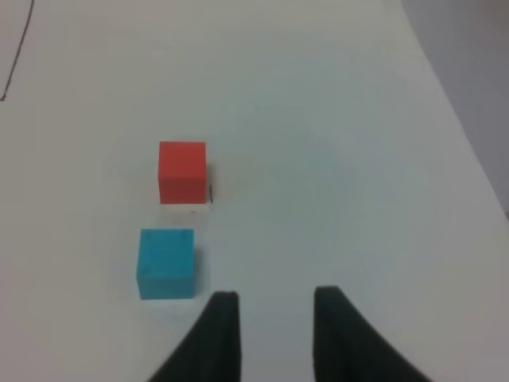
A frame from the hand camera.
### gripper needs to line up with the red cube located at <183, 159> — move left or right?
Left

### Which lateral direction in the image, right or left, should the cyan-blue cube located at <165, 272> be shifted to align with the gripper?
Right

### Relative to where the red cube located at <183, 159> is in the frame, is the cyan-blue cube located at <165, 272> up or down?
Down

